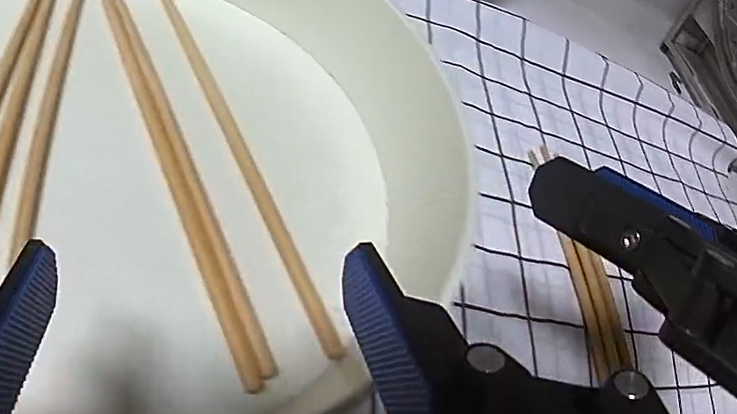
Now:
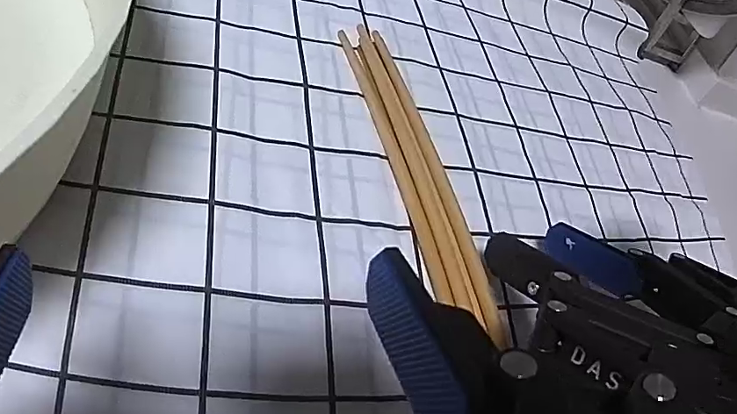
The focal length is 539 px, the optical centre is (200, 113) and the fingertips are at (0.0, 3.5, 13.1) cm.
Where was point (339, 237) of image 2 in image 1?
[542, 334]
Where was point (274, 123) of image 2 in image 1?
[494, 235]
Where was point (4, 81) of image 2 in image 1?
[314, 190]
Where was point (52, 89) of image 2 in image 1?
[357, 203]
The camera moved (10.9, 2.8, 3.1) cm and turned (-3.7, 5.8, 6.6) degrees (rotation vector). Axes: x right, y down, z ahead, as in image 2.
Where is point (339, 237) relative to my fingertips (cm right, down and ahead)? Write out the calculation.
Match in image 1: (542, 334)
Lens distortion: too large to triangulate
Depth ≈ 21.9 cm
Right of the camera ≈ 5.9 cm
Down from the camera ≈ 5.3 cm
Offset = (right, down, depth) - fingertips = (5.9, 5.3, 21.9) - (0.0, 3.5, 13.1) = (5.9, 1.8, 8.8) cm
Is that point where the fingertips would close? no
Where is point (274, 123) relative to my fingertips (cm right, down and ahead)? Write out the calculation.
Match in image 1: (494, 235)
Lens distortion: too large to triangulate
Depth ≈ 25.6 cm
Right of the camera = (x - centre x) · depth / focal length = (274 - 200) · 25.6 / 539 = 3.5 cm
Down from the camera = (y - centre y) · depth / focal length = (123 - 113) · 25.6 / 539 = 0.5 cm
Offset = (right, down, depth) - fingertips = (3.5, 0.5, 25.6) - (0.0, 3.5, 13.1) = (3.5, -3.0, 12.5) cm
Is that point where the fingertips would close? no
